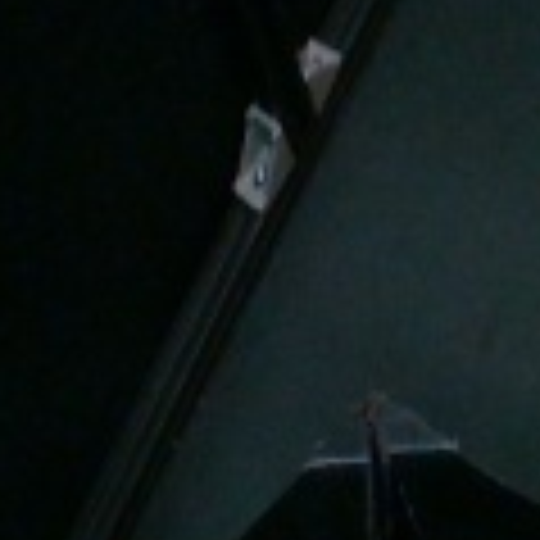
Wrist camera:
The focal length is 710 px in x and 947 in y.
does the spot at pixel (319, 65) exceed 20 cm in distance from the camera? Yes.
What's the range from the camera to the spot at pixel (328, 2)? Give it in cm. 47.3
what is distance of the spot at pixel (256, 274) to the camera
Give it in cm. 45.2
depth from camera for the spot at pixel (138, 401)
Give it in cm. 42.6
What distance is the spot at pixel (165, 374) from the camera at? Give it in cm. 42.7
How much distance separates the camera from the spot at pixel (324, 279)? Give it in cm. 44.4
